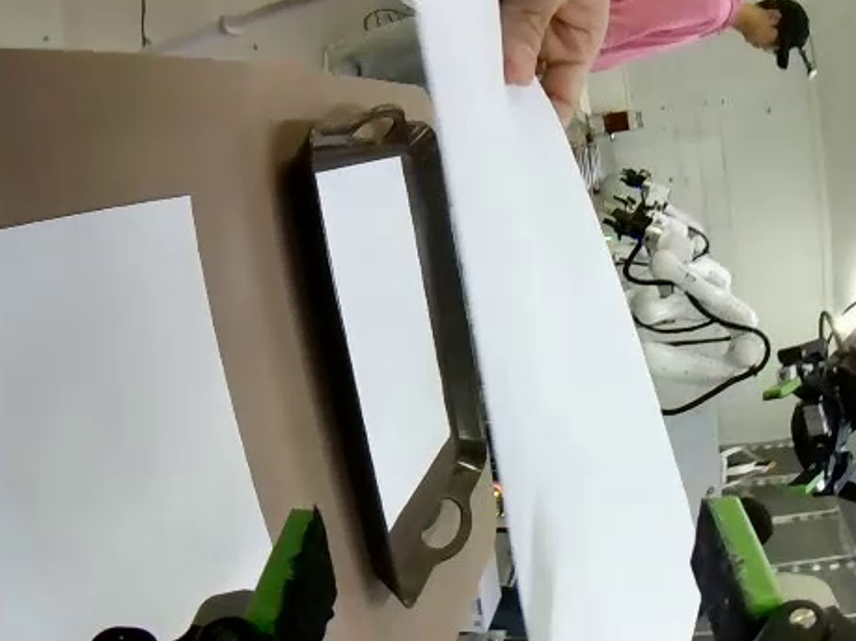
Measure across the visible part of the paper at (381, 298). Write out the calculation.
True span ≈ 30.0 cm
Opposite edges: (357, 164), (416, 486)
Span in pixels = sqrt((416 - 357)^2 + (486 - 164)^2) = 327 px
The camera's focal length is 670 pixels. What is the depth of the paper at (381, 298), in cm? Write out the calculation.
Depth = focal length * true span / span in pixels = 670 * 30.0 / 327 = 61.5 cm
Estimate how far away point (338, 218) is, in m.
0.518
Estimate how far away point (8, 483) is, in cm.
21.5
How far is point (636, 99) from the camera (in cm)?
491.2
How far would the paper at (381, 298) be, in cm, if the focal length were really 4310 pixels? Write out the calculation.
Depth = focal length * true span / span in pixels = 4310 * 30.0 / 327 = 395.4 cm
